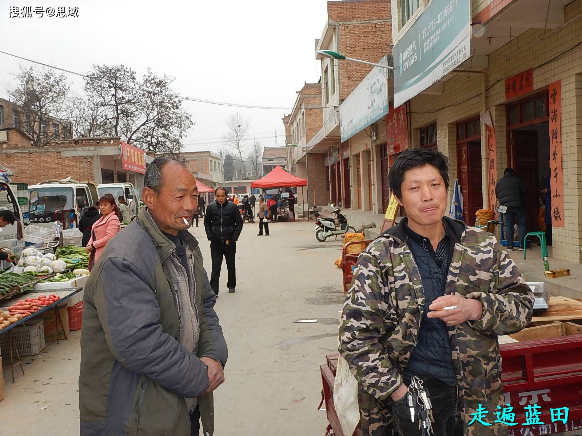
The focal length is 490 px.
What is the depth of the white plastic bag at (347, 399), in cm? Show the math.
Endpoints: (340, 354), (345, 435)
Real size ≈ 39.9 cm
Size in pixels = √((345 − 340)² + (435 − 354)²) = 81 px
Distance from the camera = focal length × real size / size in pixels = 490 × 39.9 / 81 = 241.4 cm
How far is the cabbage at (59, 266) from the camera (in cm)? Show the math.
Endpoints: (50, 266), (66, 266)
Real size ≈ 25.9 cm
Size in pixels = 66 − 50 = 16 px
Distance from the camera = focal length × real size / size in pixels = 490 × 25.9 / 16 = 793.2 cm
